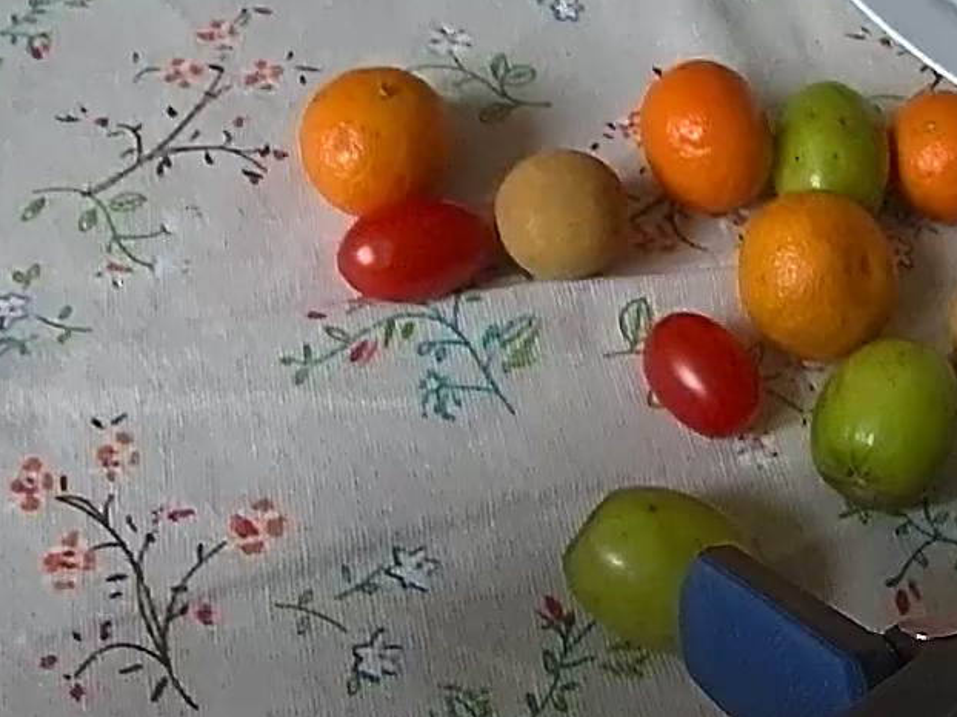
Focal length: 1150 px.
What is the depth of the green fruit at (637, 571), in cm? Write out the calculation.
Actual span ~ 2.6 cm
Edge pixels: (602, 628), (685, 495)
Span in pixels = sqrt((685 - 602)**2 + (628 - 495)**2) = 157 px
Distance from the camera = focal length * actual span / span in pixels = 1150 * 2.6 / 157 = 19.0 cm
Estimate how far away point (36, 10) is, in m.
0.296
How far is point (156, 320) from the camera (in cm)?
23.7
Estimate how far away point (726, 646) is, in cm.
12.4
